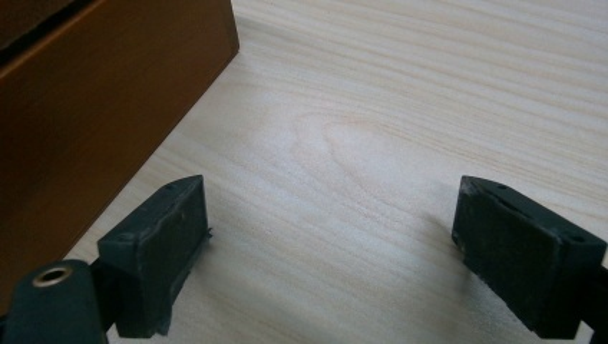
Looking at pixel (577, 129) and the box wall seen at (93, 122), the camera sits closer to the box wall seen at (93, 122).
Looking at pixel (243, 89) and pixel (96, 91), the camera sits closer to pixel (96, 91).
Looking at pixel (240, 32) and pixel (157, 106), the camera sits closer to pixel (157, 106).
Looking at pixel (320, 323) and pixel (251, 131), the camera sits closer to pixel (320, 323).
Between the box wall seen at (93, 122) and pixel (320, 323), the distance is 9 cm.
Pixel (157, 106) and pixel (251, 131) sit about 3 cm from each other.
